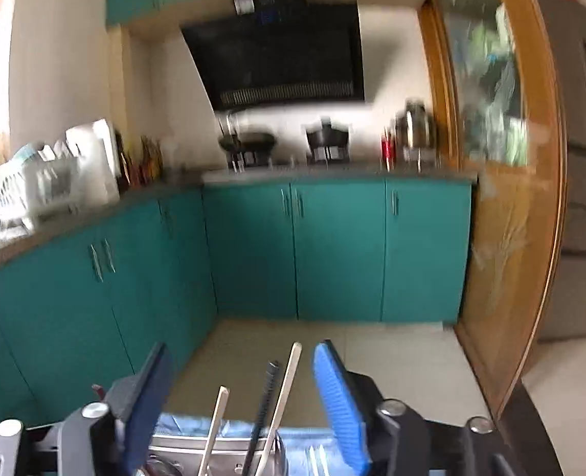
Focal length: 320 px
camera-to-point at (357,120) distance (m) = 1.73
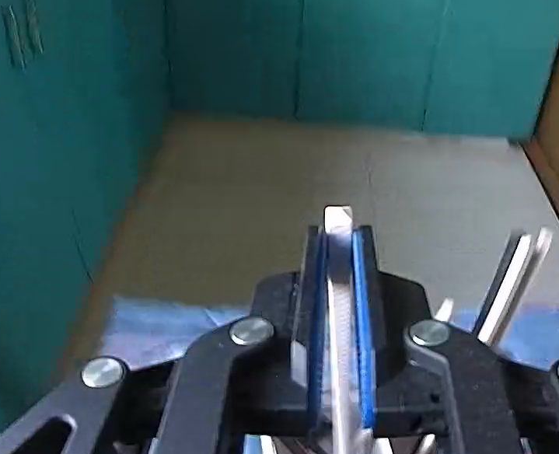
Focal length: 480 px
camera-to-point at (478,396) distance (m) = 0.07
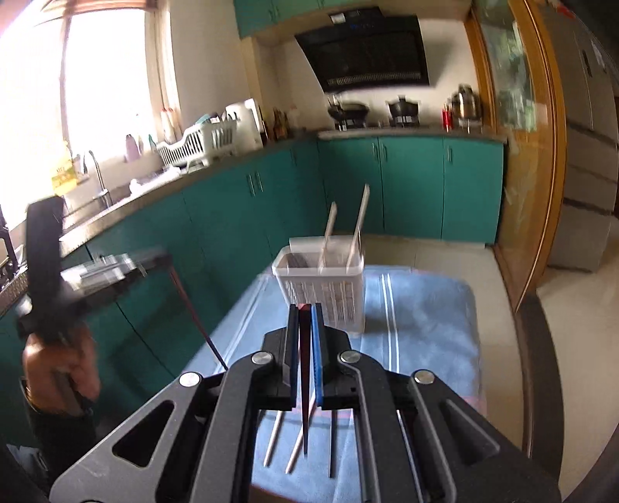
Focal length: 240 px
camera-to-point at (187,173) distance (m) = 0.69
